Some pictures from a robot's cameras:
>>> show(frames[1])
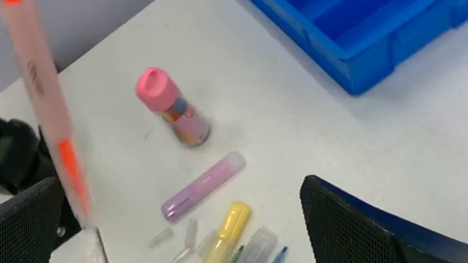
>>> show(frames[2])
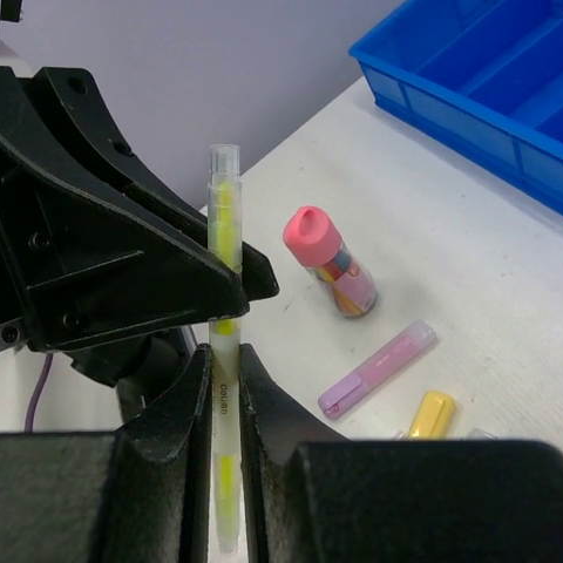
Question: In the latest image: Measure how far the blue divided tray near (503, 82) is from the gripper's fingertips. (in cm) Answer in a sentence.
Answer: The blue divided tray near (503, 82) is 44.5 centimetres away.

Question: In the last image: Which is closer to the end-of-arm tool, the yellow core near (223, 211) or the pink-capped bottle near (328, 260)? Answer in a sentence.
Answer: Closer one's the yellow core.

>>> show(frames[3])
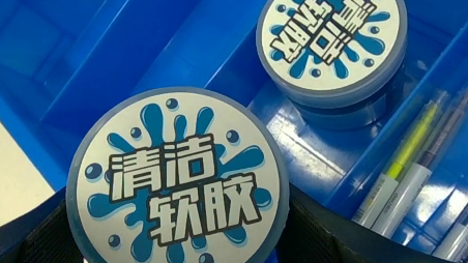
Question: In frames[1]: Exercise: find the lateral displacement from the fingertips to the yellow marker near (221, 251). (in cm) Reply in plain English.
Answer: 4.0 centimetres to the right to line up with the yellow marker near (221, 251).

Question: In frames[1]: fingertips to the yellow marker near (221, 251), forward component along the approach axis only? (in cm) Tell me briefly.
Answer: Something like 9.7 centimetres.

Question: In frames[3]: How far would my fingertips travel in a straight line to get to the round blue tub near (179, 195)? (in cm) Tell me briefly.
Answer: About 4.6 centimetres.

